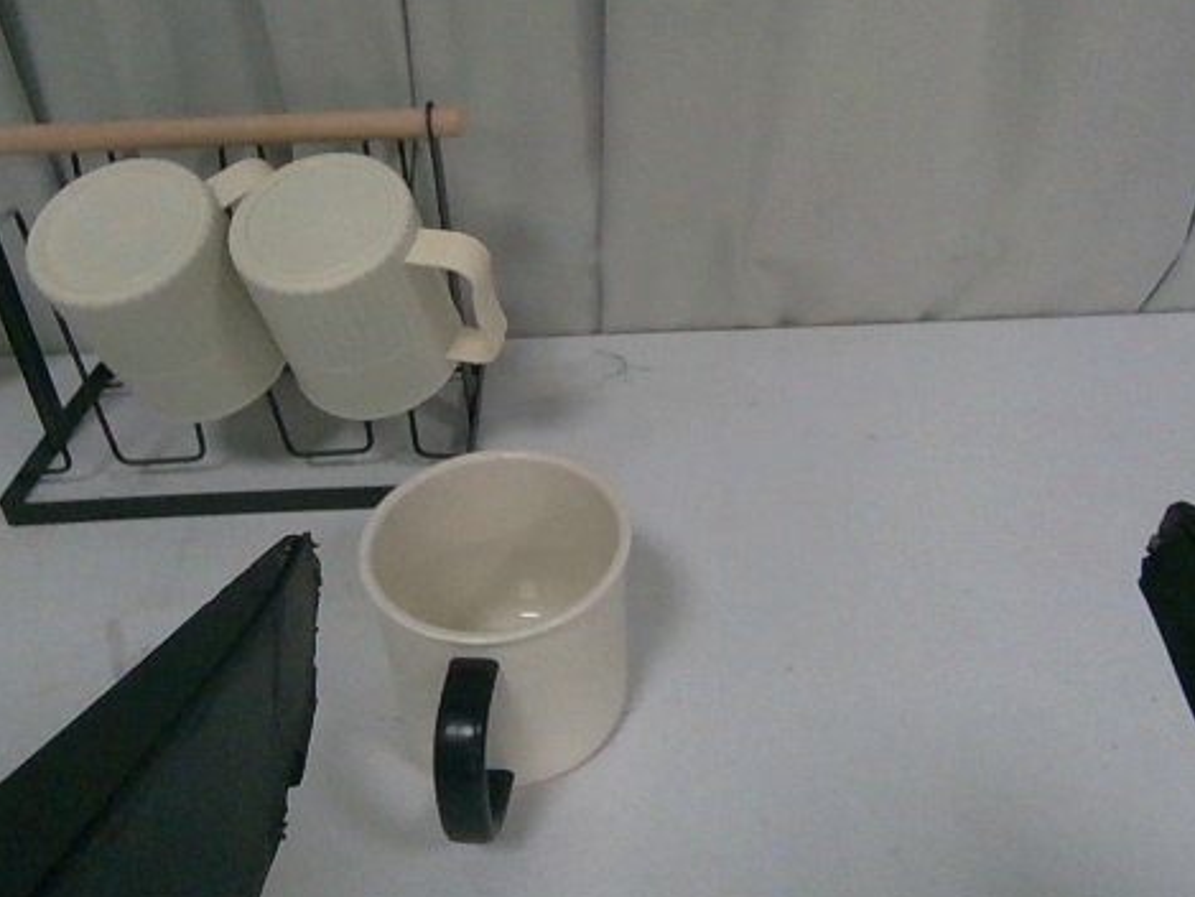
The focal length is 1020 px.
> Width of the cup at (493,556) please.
0.08 metres
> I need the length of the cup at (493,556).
0.12 metres
